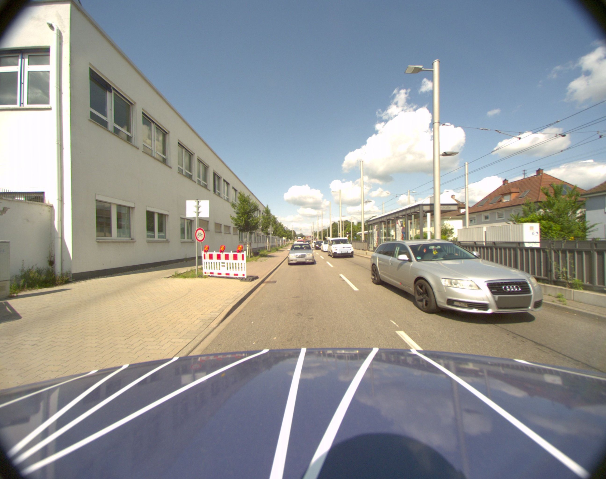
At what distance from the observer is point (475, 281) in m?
4.10

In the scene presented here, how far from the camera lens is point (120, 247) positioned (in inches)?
376

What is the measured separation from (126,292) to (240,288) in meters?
3.37

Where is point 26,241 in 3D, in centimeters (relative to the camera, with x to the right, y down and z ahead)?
(-885, -2, 678)

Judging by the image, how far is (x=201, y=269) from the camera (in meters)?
11.2

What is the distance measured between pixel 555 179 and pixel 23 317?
51.6 metres

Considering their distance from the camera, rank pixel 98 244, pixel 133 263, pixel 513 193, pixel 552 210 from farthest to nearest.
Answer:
pixel 513 193, pixel 552 210, pixel 133 263, pixel 98 244

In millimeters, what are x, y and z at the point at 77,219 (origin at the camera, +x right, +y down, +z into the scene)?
(-8207, -791, 7688)

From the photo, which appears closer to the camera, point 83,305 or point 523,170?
point 83,305

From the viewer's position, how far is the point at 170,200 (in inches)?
525

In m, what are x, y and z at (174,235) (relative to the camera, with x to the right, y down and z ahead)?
(-8.33, -0.39, 13.63)

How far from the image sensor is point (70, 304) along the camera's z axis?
536 centimetres

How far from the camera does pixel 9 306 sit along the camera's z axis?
5143mm

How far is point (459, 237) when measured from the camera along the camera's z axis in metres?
7.63

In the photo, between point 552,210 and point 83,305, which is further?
point 552,210

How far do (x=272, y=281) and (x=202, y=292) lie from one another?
2990 mm

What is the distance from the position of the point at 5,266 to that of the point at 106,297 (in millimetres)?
2149

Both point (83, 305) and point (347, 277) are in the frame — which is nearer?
point (83, 305)

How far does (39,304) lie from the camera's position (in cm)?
533

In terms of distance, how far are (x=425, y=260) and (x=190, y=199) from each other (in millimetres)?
15705

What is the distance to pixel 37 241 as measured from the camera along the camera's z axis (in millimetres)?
7078

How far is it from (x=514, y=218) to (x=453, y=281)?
1288 inches

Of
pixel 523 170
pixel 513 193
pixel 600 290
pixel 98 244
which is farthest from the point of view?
pixel 523 170
